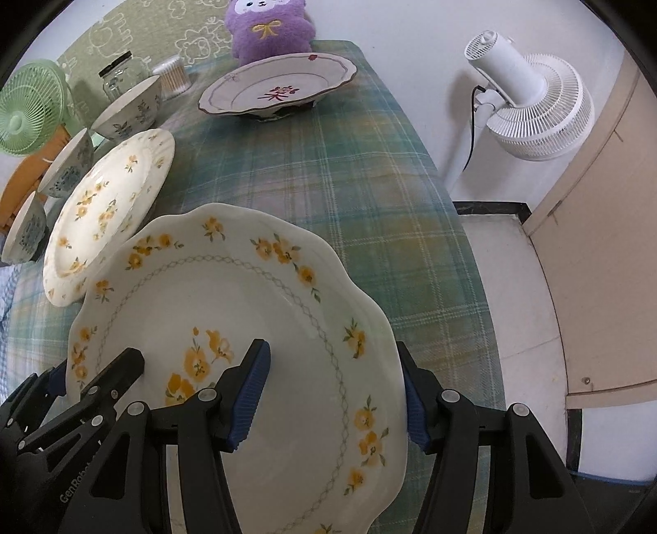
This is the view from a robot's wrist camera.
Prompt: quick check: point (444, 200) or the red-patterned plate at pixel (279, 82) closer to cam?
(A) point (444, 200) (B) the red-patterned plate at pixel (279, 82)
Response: (A) point (444, 200)

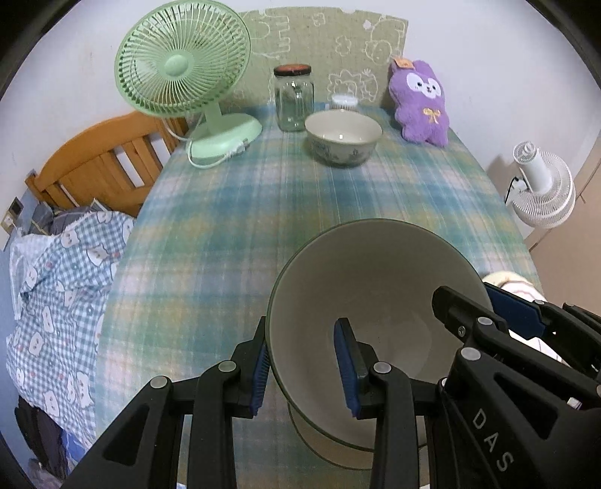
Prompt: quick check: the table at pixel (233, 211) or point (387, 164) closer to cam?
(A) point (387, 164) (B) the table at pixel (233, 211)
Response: (B) the table at pixel (233, 211)

